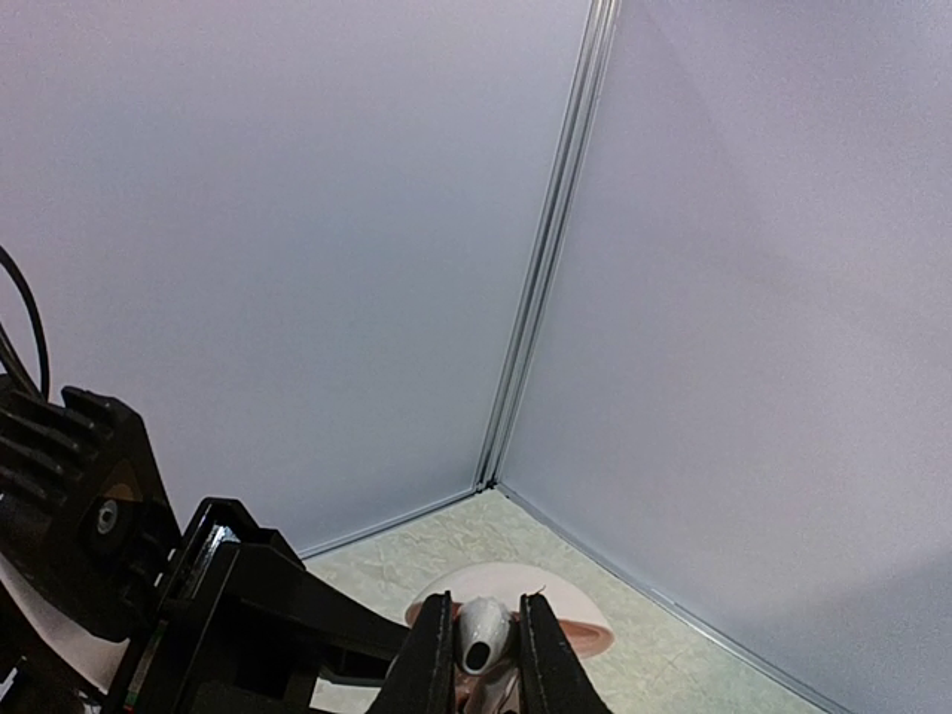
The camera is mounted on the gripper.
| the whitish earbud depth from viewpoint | 0.088 meters |
